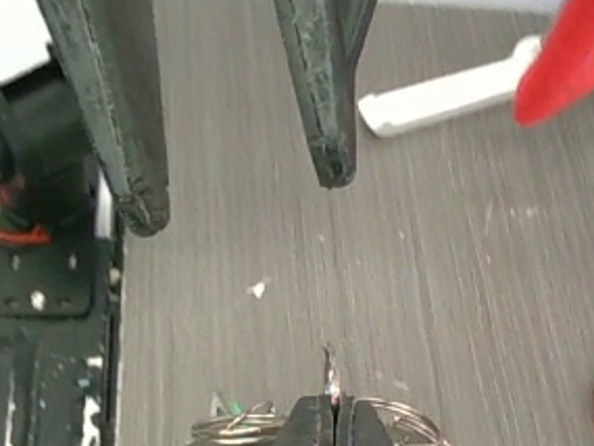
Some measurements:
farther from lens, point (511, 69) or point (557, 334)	point (511, 69)
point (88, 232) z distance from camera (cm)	62
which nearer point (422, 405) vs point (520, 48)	point (422, 405)
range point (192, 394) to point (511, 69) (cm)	41
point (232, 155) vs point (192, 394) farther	point (232, 155)
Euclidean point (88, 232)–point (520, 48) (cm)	42
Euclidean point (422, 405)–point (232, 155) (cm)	26
